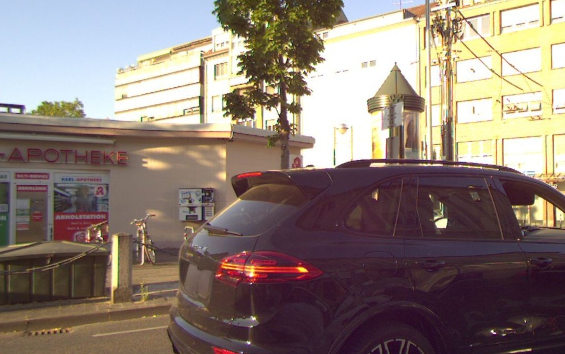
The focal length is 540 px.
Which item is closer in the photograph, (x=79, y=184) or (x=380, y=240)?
(x=380, y=240)

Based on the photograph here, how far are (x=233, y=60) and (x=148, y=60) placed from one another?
6206cm

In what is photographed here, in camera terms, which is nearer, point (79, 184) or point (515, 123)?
point (79, 184)

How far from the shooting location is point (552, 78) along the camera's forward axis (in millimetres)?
36332

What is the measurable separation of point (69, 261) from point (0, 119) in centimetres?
980

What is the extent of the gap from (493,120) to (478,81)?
320cm

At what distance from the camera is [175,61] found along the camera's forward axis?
65.8 m

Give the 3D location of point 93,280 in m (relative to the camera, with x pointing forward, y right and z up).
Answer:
(9.31, -3.00, -1.61)

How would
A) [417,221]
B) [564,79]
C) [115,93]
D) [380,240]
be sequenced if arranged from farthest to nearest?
[115,93] > [564,79] > [417,221] > [380,240]

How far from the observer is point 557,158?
3635cm

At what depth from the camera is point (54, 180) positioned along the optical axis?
18.0 m

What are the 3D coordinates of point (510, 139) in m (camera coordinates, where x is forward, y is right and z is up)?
(38.48, 17.08, 2.72)

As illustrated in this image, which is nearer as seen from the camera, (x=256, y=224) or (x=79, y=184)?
(x=256, y=224)

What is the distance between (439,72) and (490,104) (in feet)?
79.8

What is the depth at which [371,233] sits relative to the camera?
307cm

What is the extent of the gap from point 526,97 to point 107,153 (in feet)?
101

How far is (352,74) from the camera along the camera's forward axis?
48525 millimetres

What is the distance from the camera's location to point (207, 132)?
731 inches

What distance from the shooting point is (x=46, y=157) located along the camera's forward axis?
58.4ft

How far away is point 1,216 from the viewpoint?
57.3ft

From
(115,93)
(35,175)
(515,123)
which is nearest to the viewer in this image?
(35,175)

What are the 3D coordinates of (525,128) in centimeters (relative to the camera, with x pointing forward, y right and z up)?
(3757, 1784, 342)

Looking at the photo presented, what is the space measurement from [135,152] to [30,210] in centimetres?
340
